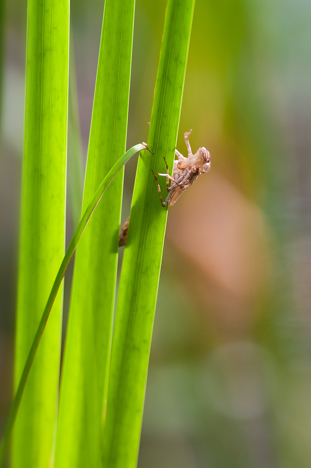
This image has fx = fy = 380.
The distance from the brown insect seen at <178, 177> to the surface at <133, 234> is 3.1 cm.
The z-distance from the camera to the brown insect seen at <178, 177> is 10.6 cm.
From where the picture was taken, the surface at <108, 283> is about 8.4 cm away.
From the viewpoint of this photo, the surface at <52, 3> is 7.2 cm away.
From the lens, the surface at <133, 234> is about 8.3 cm away.
The estimated depth of the surface at <46, 182> from the camera is 7.9 cm.
